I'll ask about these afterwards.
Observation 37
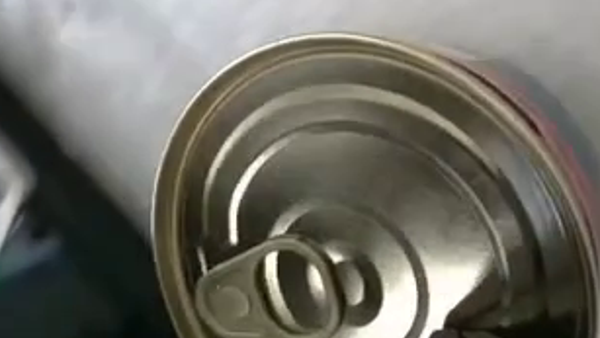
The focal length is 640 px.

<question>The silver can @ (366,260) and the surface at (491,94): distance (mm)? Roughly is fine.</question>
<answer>approximately 38 mm</answer>
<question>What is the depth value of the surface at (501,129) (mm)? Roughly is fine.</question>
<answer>approximately 99 mm</answer>
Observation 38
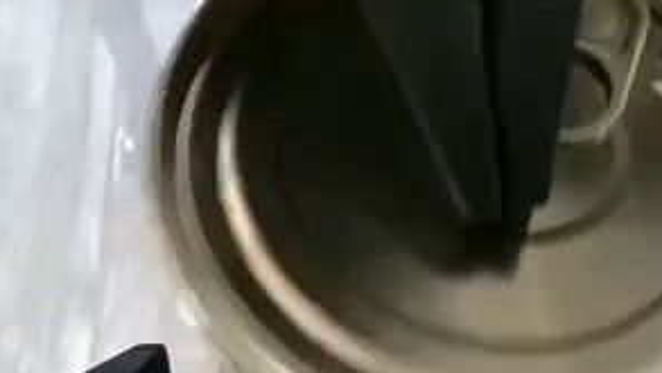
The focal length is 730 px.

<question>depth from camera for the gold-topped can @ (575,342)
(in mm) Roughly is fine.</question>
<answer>approximately 79 mm</answer>
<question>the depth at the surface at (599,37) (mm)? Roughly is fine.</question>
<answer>approximately 99 mm</answer>
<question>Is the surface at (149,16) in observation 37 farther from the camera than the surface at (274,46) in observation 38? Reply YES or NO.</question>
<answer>YES</answer>
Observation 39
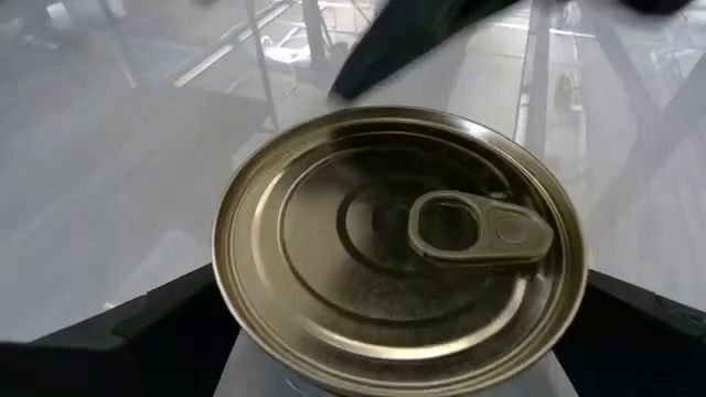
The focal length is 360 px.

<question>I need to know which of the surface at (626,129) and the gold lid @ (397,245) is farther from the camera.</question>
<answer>the surface at (626,129)</answer>
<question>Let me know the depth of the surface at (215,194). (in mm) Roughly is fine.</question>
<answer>approximately 153 mm</answer>
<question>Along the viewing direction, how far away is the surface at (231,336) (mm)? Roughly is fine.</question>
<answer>approximately 92 mm</answer>
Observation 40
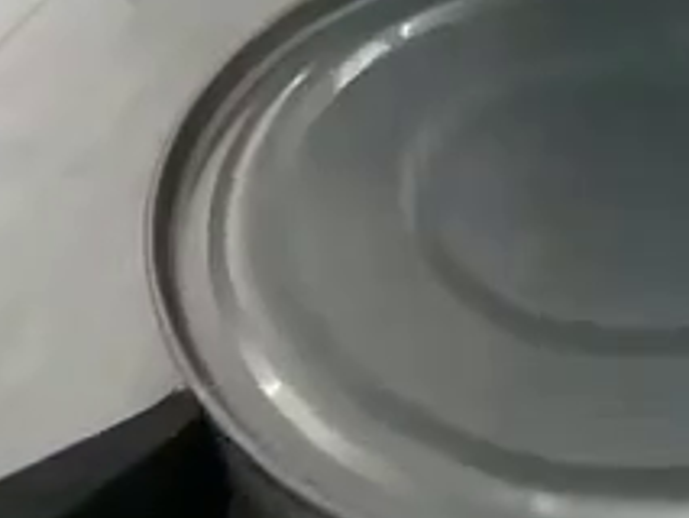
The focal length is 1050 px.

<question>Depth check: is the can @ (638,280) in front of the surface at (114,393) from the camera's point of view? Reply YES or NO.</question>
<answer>YES</answer>
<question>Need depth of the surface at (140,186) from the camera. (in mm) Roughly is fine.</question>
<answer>approximately 145 mm</answer>
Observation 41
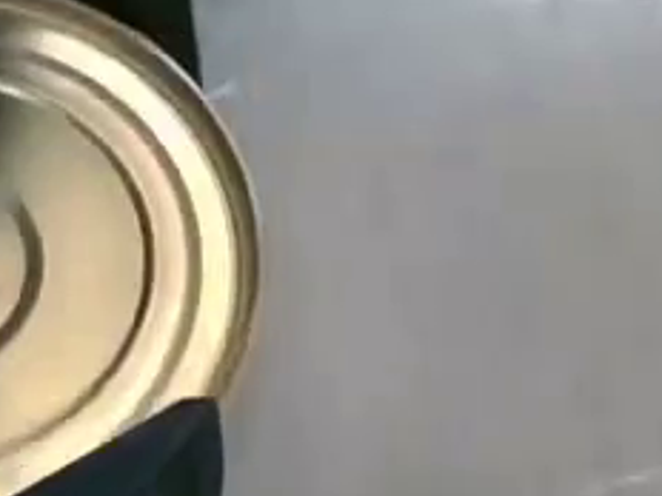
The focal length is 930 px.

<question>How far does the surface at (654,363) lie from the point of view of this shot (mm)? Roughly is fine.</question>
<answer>approximately 191 mm</answer>
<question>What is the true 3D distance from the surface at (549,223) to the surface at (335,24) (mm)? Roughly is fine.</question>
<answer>approximately 65 mm</answer>
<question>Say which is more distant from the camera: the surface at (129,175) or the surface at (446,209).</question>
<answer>the surface at (446,209)</answer>
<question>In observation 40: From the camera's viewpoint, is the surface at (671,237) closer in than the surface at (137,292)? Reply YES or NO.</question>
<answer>YES</answer>
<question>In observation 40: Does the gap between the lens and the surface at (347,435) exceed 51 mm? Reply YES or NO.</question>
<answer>YES</answer>
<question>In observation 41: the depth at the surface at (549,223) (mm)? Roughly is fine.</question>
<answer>approximately 201 mm</answer>
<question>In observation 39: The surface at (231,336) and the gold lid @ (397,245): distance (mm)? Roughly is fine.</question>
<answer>approximately 49 mm</answer>
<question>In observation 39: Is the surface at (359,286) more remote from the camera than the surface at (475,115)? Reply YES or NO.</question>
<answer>NO</answer>
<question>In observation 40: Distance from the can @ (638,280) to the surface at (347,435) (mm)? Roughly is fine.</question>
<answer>approximately 27 mm</answer>
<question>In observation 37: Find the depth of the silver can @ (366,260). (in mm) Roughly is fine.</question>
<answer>approximately 117 mm</answer>
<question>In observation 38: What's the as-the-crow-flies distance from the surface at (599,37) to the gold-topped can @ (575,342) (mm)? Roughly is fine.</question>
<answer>approximately 44 mm</answer>
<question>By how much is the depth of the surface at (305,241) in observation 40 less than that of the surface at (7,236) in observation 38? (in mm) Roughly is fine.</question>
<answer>252 mm</answer>
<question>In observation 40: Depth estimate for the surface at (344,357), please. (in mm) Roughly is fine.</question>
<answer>approximately 85 mm</answer>
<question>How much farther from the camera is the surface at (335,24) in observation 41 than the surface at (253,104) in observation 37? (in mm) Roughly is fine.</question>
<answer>88 mm</answer>
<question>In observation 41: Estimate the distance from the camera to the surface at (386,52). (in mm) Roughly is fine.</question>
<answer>approximately 211 mm</answer>
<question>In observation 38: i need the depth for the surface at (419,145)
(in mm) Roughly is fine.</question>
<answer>approximately 95 mm</answer>
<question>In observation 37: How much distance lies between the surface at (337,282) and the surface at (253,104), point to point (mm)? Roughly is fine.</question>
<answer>approximately 37 mm</answer>
